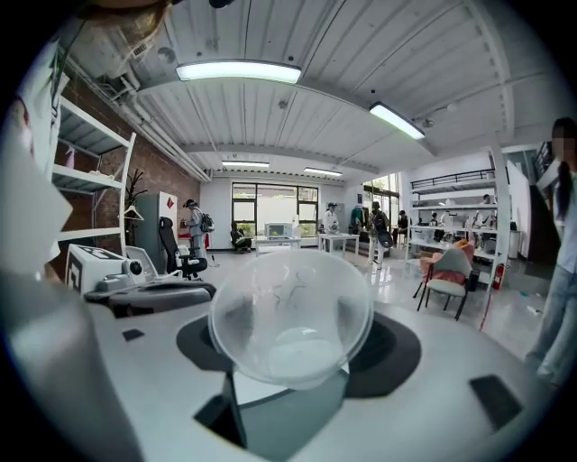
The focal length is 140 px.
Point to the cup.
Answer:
(290, 316)

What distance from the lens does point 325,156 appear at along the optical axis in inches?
135.62

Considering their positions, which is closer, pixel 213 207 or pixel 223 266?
pixel 223 266

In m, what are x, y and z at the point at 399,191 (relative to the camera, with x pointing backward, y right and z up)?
(-4.842, 4.608, 1.662)

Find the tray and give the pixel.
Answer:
(280,424)

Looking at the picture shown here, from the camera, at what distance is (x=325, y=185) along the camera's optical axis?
5230mm

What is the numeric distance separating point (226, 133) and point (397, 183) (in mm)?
6455

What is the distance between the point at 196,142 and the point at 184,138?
1.012 feet

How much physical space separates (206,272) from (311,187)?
4520mm

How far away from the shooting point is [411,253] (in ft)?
9.08

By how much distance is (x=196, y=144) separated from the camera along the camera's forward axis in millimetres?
2571

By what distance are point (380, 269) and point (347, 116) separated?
3.27 metres

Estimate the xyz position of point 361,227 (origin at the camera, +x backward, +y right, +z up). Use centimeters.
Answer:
(-553.6, 302.4, 11.7)

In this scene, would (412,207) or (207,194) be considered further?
(207,194)

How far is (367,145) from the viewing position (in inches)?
106.76

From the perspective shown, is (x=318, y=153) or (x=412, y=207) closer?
(x=412, y=207)

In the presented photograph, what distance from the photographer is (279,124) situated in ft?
7.25

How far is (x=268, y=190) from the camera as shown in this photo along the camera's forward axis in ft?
16.11

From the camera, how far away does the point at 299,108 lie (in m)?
1.80
